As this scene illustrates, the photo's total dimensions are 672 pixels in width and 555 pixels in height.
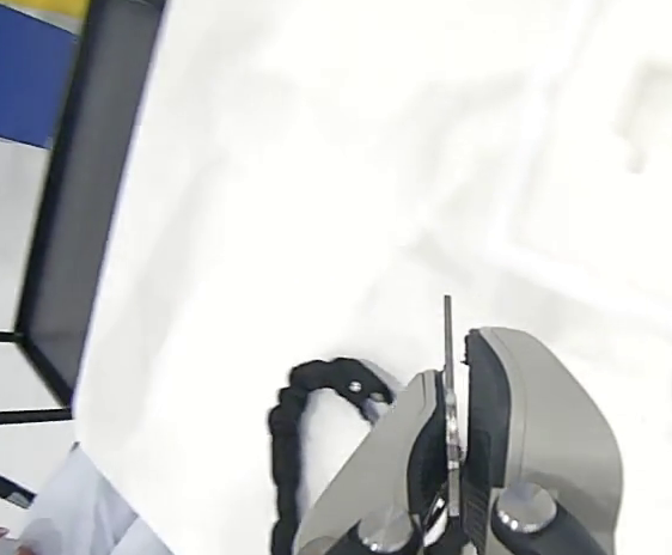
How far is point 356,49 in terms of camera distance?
480mm

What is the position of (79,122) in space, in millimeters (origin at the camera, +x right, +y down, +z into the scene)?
(-515, -309, 1346)

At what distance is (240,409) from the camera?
20.77 inches

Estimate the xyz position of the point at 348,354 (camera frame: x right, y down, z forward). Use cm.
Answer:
(0.7, 5.9, 44.8)

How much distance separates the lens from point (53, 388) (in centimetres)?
126.3

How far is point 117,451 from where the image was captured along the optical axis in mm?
665

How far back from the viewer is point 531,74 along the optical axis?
366mm

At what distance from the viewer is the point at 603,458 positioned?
0.080 metres

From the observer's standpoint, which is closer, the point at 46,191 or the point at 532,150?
the point at 532,150

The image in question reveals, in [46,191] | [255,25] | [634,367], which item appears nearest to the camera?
[634,367]

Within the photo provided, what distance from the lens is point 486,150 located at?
1.261ft

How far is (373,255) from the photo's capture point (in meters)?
0.442

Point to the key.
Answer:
(450, 384)

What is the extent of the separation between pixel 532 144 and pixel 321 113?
0.736 ft

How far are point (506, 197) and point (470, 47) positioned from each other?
138 millimetres

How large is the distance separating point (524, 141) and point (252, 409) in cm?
32.9

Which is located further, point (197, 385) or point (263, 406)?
point (197, 385)

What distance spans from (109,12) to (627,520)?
4.381 feet
